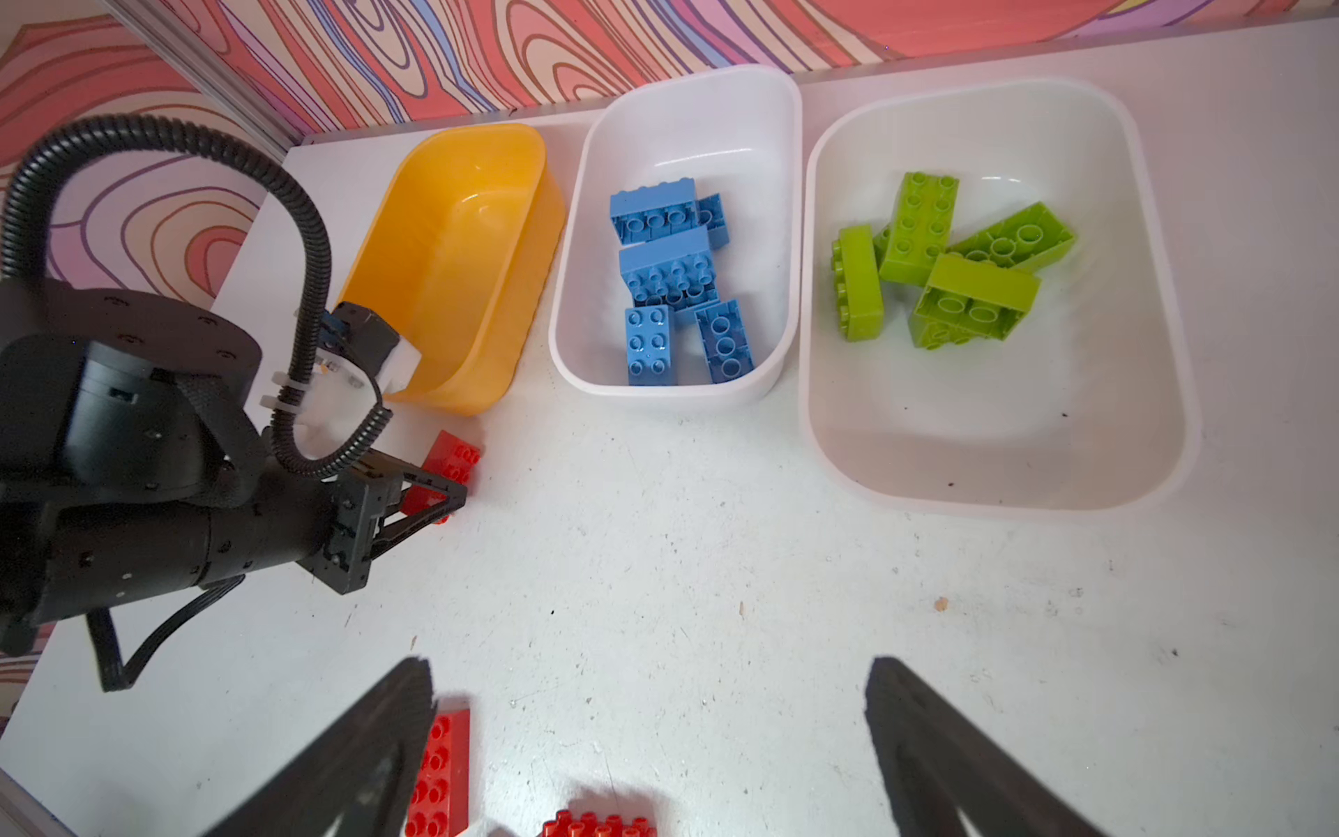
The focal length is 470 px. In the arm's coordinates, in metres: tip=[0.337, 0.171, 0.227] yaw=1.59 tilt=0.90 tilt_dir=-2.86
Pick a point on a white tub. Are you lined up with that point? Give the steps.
White tub: pixel (1053, 423)
Spot straight below the gripper: (748, 642)
Error right in the image ≈ 0.184 m
Error up in the image ≈ 0.108 m
Image right, in the arm's axes = (cos(yaw), sin(yaw)) = (cos(1.59), sin(1.59)) = (-0.019, 1.000)
Image up, in the arm's axes = (-sin(yaw), cos(yaw)) = (-1.000, -0.019)
Move = error right * image right + error up * image up = 0.184 * (-0.019, 1.000) + 0.108 * (-1.000, -0.019) = (-0.111, 0.182) m
Goal = tip + move = (0.337, 0.171) + (-0.111, 0.182) = (0.226, 0.353) m
Length of the move = sqrt((-0.111)^2 + 0.182^2) = 0.213 m
Lined up (within 0.02 m)? 0.213 >= 0.02, so no
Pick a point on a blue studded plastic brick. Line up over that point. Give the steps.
Blue studded plastic brick: pixel (644, 321)
Spot straight below the gripper: (748, 642)
Error right in the image ≈ -0.049 m
Error up in the image ≈ 0.193 m
Image right, in the arm's axes = (cos(yaw), sin(yaw)) = (cos(1.59), sin(1.59)) = (-0.019, 1.000)
Image up, in the arm's axes = (-sin(yaw), cos(yaw)) = (-1.000, -0.019)
Move = error right * image right + error up * image up = -0.049 * (-0.019, 1.000) + 0.193 * (-1.000, -0.019) = (-0.192, -0.053) m
Goal = tip + move = (0.337, 0.171) + (-0.192, -0.053) = (0.145, 0.118) m
Length of the move = sqrt((-0.192)^2 + (-0.053)^2) = 0.199 m
Lined up before moving (within 0.02 m)? 0.199 >= 0.02, so no
